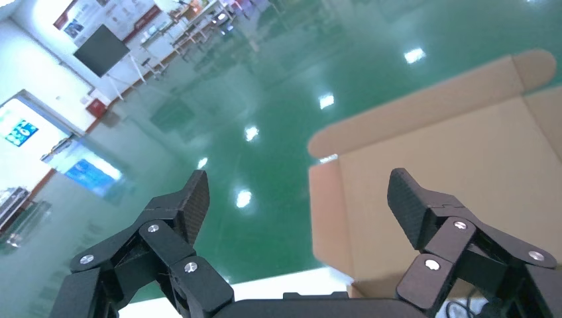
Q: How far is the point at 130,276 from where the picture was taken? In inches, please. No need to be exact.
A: Estimated at 4 inches.
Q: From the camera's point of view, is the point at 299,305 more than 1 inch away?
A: Yes
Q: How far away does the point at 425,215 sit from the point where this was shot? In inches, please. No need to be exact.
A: Around 4 inches.
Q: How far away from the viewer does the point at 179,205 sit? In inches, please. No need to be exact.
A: The camera is 5 inches from the point at 179,205.
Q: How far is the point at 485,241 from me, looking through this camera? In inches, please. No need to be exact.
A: About 4 inches.
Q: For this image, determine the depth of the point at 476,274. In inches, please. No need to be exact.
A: About 4 inches from the camera.
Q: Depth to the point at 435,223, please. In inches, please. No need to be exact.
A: Depth: 4 inches.
